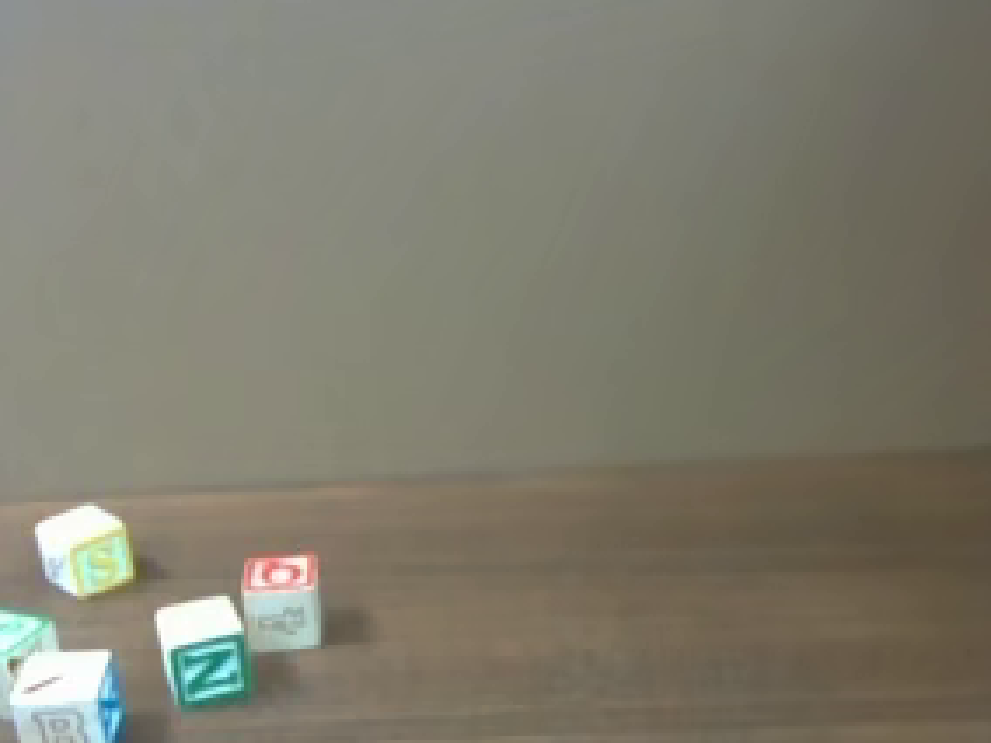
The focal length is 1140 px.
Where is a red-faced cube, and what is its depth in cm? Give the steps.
Location: (280, 577)
Edge pixels: (280, 556), (280, 650)
Apparent size = 650 − 556 = 94 px
Physical size ≈ 4.0 cm
Depth = focal length × physical size / apparent size = 1140 × 4.0 / 94 = 48.5 cm
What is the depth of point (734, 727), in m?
0.424
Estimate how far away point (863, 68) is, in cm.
56.4
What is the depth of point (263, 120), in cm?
54.9
